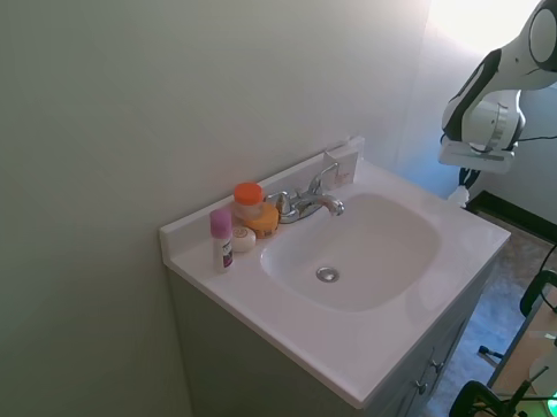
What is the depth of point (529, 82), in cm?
84.0
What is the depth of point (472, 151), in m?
1.174
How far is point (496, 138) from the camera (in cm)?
101.8
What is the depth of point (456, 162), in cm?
121.2
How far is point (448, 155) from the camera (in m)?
1.199
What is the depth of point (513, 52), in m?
0.836
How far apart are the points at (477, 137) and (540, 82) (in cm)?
19.9
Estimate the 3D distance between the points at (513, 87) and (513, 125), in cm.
14.8
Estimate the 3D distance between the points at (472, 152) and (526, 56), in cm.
38.2
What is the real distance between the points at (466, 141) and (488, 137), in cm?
4.8
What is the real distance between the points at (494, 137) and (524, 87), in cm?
16.3
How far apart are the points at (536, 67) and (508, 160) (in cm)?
39.9
